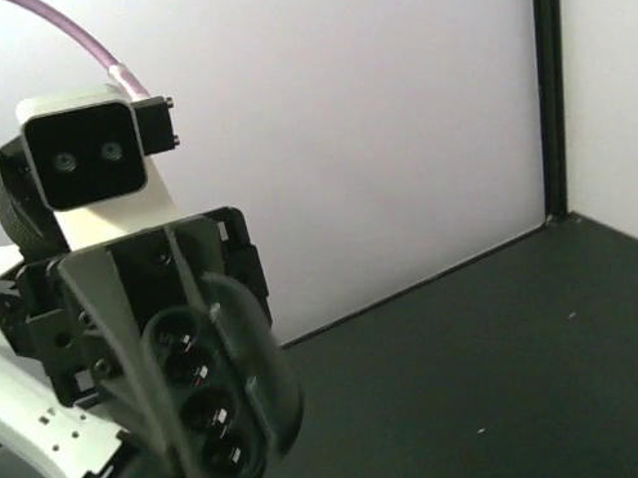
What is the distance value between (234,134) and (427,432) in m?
0.43

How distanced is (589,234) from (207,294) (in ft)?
2.72

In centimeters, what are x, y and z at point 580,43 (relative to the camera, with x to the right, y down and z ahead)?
(38.7, -29.0, 81.1)

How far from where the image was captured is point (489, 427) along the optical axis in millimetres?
613

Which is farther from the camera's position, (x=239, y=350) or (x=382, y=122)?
(x=382, y=122)

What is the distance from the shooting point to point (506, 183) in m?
0.94

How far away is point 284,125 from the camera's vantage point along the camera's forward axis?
75.2 cm

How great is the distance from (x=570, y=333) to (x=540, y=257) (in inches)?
7.16

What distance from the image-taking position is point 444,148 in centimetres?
86.5

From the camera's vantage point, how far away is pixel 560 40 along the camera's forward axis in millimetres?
843

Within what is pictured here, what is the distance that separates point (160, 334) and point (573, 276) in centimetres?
74.6

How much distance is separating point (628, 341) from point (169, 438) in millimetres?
659

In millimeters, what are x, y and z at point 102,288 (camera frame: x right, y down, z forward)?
(-80, 18, 206)

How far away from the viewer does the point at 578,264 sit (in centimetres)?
82.2

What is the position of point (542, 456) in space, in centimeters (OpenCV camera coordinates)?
(22.6, 22.1, 56.8)

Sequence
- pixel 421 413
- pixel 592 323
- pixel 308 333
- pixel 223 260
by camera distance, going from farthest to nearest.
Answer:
pixel 308 333 > pixel 592 323 > pixel 421 413 > pixel 223 260

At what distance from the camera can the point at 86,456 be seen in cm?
47.9

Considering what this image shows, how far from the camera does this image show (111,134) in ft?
0.72

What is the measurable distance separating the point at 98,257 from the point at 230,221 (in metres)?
0.07

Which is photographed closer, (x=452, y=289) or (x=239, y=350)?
(x=239, y=350)

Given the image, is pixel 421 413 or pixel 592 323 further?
pixel 592 323

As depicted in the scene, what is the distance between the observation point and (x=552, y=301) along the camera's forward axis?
0.77 m

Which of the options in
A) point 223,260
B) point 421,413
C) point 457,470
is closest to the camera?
point 223,260
